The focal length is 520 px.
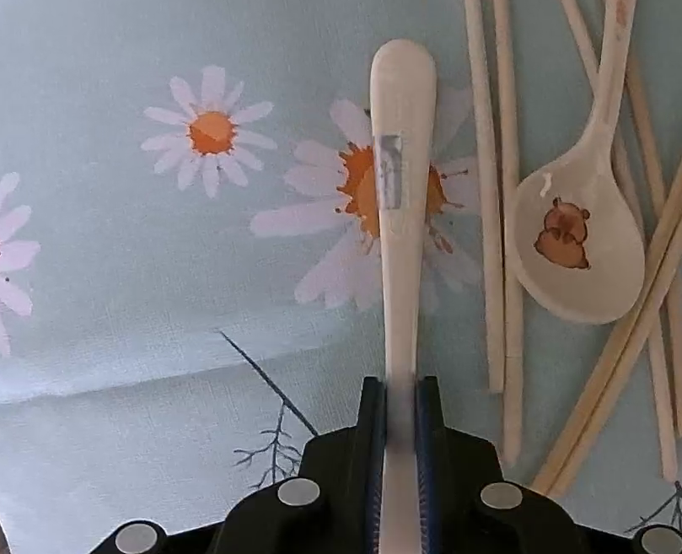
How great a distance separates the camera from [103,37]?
5.44 inches

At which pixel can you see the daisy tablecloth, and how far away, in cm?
(131,37), 13.8 cm

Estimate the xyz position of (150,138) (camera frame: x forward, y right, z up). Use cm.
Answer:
(13.7, -5.5, 3.8)

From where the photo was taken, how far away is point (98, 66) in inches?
5.43

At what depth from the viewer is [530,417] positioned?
0.134 m

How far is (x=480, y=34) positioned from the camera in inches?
5.38

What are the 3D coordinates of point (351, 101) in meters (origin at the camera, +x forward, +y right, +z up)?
(0.137, 0.002, 0.048)

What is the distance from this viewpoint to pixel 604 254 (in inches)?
5.17

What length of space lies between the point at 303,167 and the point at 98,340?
75 mm

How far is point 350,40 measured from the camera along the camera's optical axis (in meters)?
0.137

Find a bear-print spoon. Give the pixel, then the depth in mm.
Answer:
[578, 240], 132 mm

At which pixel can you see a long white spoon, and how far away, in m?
[400,181], 0.130 m

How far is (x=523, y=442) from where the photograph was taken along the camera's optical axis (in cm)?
13.4

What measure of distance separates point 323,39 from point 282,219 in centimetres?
5.3

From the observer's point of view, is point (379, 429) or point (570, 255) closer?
point (379, 429)

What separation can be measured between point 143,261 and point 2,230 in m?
0.053

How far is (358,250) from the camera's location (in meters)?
0.135

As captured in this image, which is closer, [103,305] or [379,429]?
[379,429]

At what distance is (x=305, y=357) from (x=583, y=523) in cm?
9.7
